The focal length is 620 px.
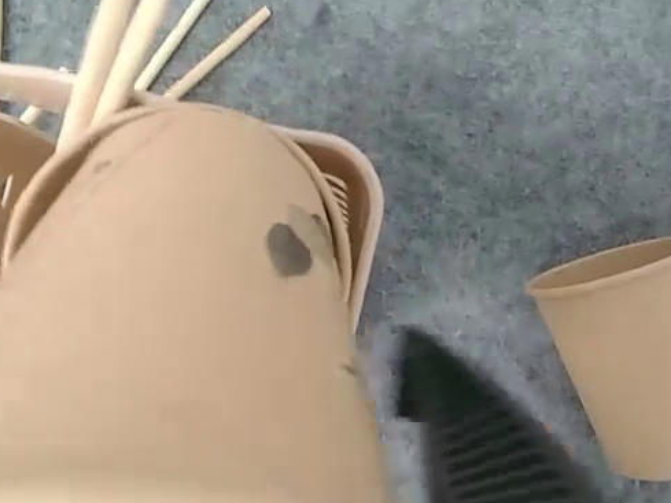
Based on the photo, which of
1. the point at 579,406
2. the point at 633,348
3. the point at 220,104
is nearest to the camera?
the point at 633,348

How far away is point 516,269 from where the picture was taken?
29.7 cm

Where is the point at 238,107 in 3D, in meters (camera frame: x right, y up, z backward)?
(-0.049, 0.073, -0.319)

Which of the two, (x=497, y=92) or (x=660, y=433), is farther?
(x=497, y=92)

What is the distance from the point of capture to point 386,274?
0.301 meters

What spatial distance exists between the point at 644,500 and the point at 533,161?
17.0 cm

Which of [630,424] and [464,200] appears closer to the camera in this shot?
[630,424]

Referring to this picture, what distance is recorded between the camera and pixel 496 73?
1.021 ft

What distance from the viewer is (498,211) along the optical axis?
302 mm

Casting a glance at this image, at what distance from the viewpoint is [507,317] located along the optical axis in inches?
11.59

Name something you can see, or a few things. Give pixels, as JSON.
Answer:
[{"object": "held cup", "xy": [170, 330]}]

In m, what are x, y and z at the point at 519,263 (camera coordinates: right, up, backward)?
(0.090, -0.006, -0.297)

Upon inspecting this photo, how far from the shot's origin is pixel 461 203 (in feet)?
0.996

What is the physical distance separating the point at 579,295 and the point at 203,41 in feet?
0.731

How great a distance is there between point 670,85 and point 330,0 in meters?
0.180

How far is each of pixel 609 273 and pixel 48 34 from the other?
0.300m

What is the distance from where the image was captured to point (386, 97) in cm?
31.4

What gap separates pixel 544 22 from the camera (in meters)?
0.312
